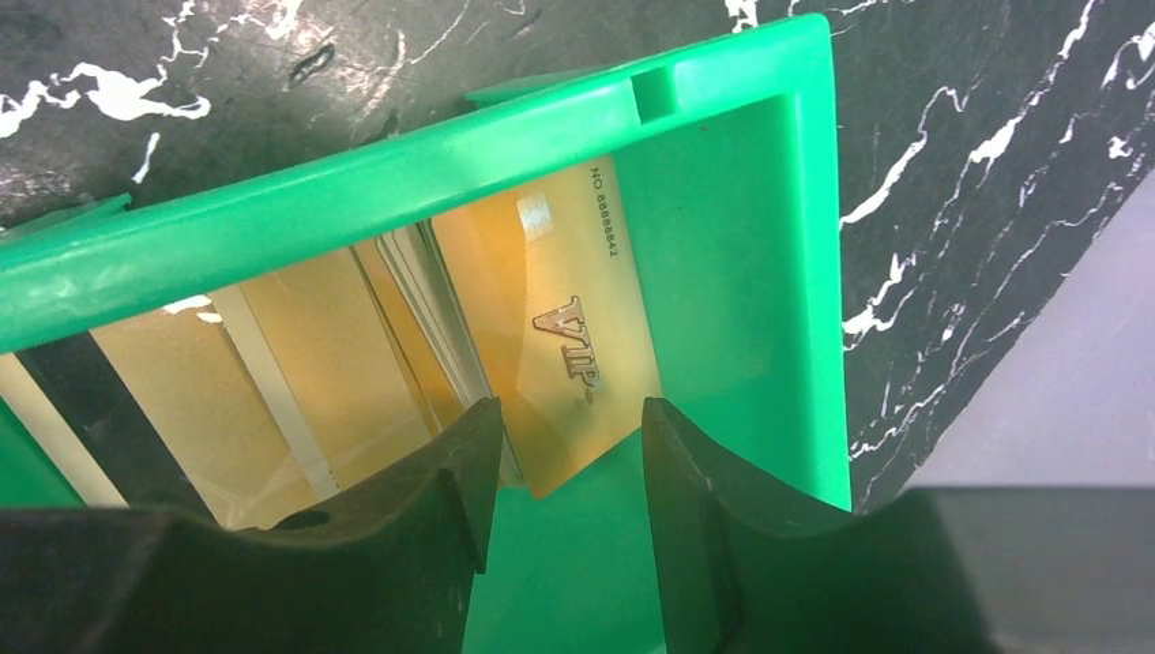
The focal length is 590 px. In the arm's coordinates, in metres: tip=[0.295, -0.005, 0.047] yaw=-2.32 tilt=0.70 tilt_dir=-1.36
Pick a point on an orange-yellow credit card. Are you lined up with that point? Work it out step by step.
Orange-yellow credit card: at (535, 244)
Where the gripper would land if lowered vertically: (530, 386)
Error right in the image ≈ 0.003 m
Error up in the image ≈ 0.038 m
Image right, in the arm's axes = (cos(yaw), sin(yaw)) = (cos(-2.32), sin(-2.32)) = (-0.681, -0.732)
Image up, in the arm's axes = (-sin(yaw), cos(yaw)) = (0.732, -0.681)
Move = error right × image right + error up × image up = 0.003 × (-0.681, -0.732) + 0.038 × (0.732, -0.681) = (0.026, -0.028) m
New position = tip + move = (0.295, -0.005) + (0.026, -0.028) = (0.321, -0.033) m
Length of the move = √(0.026² + (-0.028)²) = 0.038 m
Lined up (within 0.02 m)? 0.038 ≥ 0.02, so no
